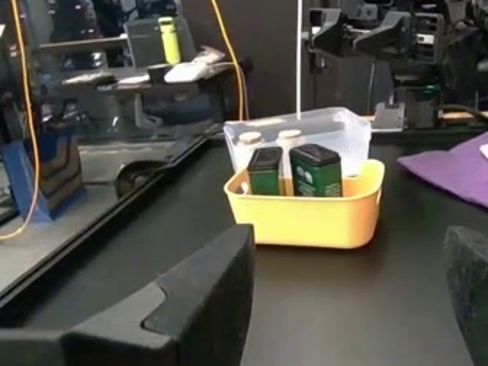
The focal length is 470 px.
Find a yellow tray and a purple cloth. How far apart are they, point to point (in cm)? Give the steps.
Yellow tray: pixel (299, 221), depth ≈ 44.9 cm
Purple cloth: pixel (458, 169), depth ≈ 60.3 cm
Offset in the image plane ≈ 21.0 cm
Depth offset = 60.3 - 44.9 = 15.4 cm
Total distance = √(offset in the image plane² + depth offset²) = √(21.0² + 15.4²) = 26.0 cm
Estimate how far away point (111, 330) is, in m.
0.060
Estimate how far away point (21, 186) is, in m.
2.692
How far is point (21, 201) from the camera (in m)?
2.737
